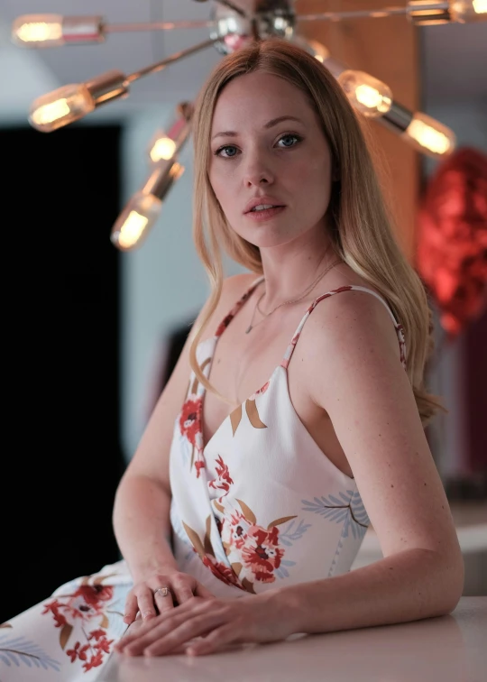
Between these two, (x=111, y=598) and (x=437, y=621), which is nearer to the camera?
(x=437, y=621)

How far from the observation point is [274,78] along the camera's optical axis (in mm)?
1414

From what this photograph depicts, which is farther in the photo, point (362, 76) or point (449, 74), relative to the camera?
point (449, 74)

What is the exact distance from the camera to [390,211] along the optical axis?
157cm

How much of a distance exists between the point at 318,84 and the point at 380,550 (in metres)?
1.07

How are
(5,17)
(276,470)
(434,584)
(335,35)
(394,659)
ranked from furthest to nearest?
(5,17)
(335,35)
(276,470)
(434,584)
(394,659)

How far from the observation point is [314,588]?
1.05 meters

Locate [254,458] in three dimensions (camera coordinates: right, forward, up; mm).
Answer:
(17, 1372, -175)

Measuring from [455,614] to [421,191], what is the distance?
1958mm

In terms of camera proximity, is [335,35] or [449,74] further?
[449,74]

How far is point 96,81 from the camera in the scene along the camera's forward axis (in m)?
1.58

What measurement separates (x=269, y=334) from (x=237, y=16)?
0.56m

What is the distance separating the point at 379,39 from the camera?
2.82 metres

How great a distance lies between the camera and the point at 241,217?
4.66ft

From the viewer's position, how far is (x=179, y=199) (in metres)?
4.48

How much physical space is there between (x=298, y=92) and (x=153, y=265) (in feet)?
11.3

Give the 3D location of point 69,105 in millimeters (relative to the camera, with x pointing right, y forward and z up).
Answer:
(-295, 1566, 399)

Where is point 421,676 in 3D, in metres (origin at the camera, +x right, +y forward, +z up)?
(0.17, 0.88, -0.32)

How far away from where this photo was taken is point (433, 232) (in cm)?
306

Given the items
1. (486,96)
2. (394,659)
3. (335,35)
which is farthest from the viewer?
(486,96)

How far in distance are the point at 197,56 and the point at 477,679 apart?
3.33m

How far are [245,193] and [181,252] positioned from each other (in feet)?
10.9

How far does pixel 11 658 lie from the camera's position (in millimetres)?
1398
